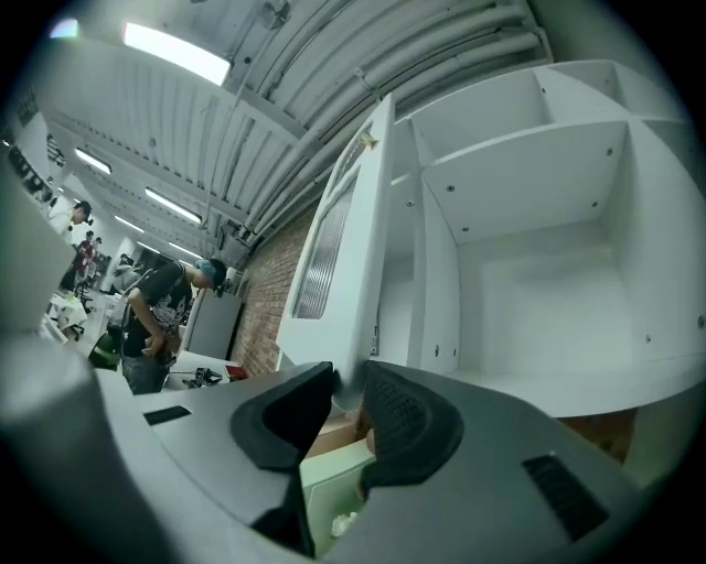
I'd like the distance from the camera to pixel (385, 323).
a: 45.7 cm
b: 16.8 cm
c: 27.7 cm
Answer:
a
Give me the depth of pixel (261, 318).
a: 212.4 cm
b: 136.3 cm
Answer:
b
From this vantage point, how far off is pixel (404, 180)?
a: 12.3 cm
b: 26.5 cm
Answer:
b
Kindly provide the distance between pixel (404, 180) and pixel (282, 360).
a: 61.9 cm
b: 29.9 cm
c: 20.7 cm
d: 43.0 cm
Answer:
d
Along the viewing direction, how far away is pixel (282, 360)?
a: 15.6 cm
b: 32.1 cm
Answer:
b
